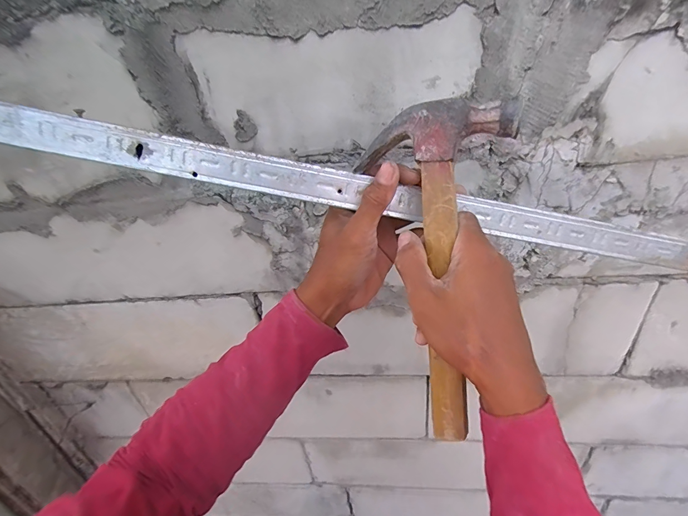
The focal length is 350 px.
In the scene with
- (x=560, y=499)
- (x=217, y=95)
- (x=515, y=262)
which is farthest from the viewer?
(x=515, y=262)

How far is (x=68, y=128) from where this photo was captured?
0.267 metres

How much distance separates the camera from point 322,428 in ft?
2.527

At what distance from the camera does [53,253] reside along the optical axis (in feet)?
1.835

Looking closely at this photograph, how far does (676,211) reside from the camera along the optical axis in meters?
0.454

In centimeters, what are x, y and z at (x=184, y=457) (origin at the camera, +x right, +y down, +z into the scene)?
(-13.8, 17.3, 30.7)

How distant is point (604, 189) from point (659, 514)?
0.891m

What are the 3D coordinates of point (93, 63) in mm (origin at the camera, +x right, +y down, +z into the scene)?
(-285, -222, 404)

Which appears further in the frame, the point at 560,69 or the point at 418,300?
the point at 560,69

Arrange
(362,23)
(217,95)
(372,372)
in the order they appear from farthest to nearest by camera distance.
(372,372) > (217,95) > (362,23)

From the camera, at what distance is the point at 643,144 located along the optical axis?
40.1cm

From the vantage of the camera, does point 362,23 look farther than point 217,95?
No

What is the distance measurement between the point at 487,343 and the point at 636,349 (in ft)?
1.701

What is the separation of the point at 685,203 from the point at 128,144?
0.621 m

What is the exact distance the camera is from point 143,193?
48.0cm

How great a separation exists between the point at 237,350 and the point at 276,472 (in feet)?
2.264

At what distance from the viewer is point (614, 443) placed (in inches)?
27.85

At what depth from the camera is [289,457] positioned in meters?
0.834

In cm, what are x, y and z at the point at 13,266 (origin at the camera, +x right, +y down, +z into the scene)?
(-53.9, 1.4, 57.8)

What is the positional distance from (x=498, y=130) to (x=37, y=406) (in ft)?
3.299

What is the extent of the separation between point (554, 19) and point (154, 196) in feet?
1.655

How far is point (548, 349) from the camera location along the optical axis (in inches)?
22.87

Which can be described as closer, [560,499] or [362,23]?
[560,499]
